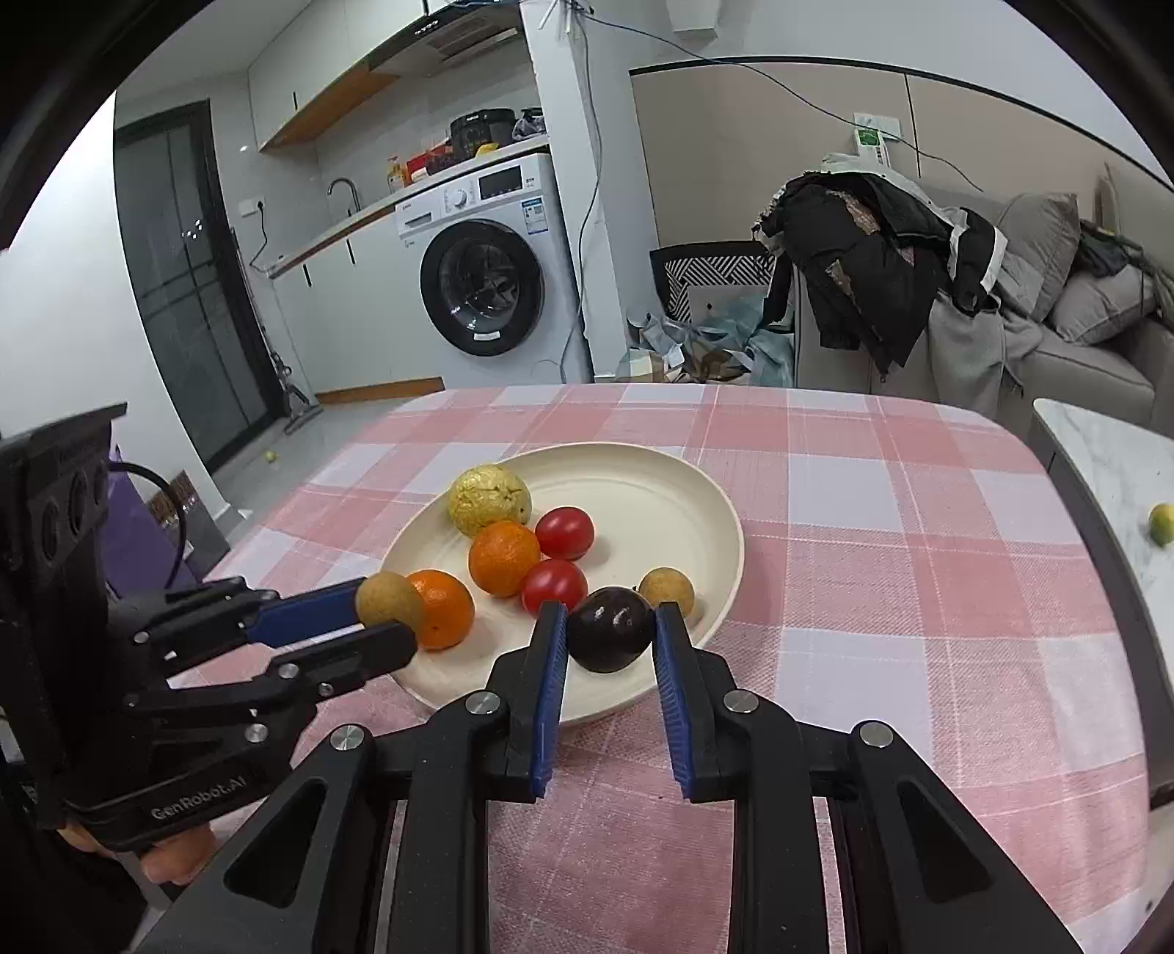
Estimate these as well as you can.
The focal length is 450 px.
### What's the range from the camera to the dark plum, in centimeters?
12.5 cm

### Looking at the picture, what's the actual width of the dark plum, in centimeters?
2.8 cm

